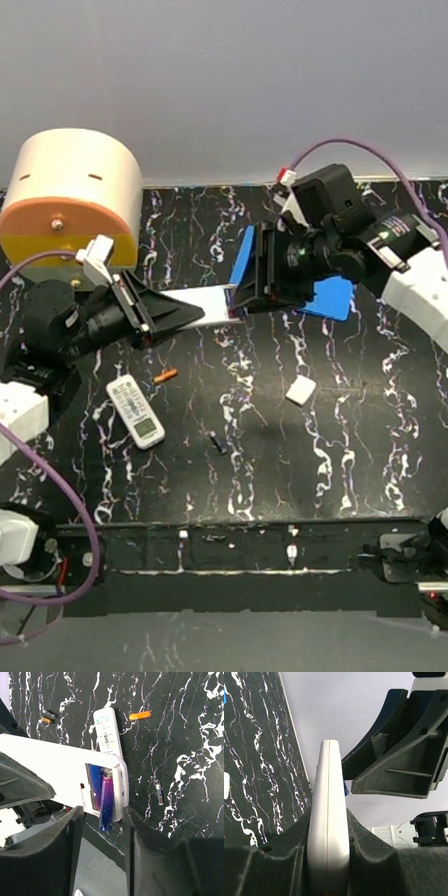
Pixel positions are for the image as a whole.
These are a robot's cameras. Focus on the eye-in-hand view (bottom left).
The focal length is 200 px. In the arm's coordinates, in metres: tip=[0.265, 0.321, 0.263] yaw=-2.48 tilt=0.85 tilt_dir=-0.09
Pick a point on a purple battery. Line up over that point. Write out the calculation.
Purple battery: at (106, 798)
Spot straight below the gripper: (101, 809)
Gap right in the picture ≈ 0.004 m
Gap up in the picture ≈ 0.011 m
Picture right, in the arm's axes = (cos(yaw), sin(yaw)) = (cos(-2.48), sin(-2.48)) = (-0.789, -0.614)
Picture up, in the arm's axes = (-sin(yaw), cos(yaw)) = (0.614, -0.789)
Move = gap right · picture right + gap up · picture up = 0.004 · (-0.789, -0.614) + 0.011 · (0.614, -0.789) = (0.004, -0.011) m
Target = tip + move = (0.265, 0.321) + (0.004, -0.011) = (0.269, 0.310) m
Distance to move = √(0.004² + (-0.011)²) = 0.012 m
Lined up before moving (within 0.02 m)? 0.012 < 0.02, so yes
